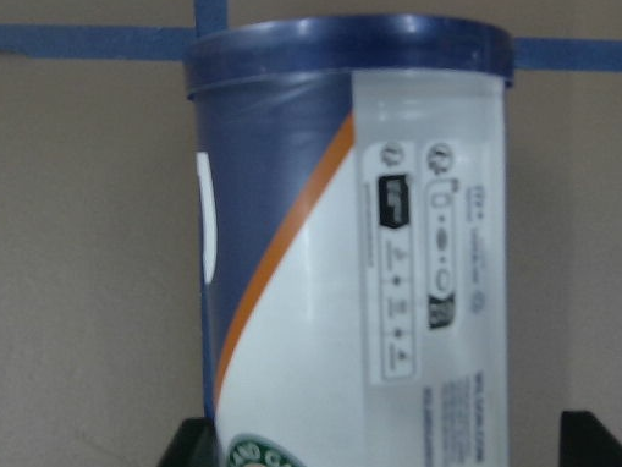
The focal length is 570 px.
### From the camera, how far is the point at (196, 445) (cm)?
13.3 cm

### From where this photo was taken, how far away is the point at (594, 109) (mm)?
167 mm

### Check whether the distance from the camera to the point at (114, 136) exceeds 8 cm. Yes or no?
yes

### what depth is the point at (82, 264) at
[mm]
175 mm

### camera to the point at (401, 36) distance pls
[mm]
97 mm

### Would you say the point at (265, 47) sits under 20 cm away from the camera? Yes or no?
yes

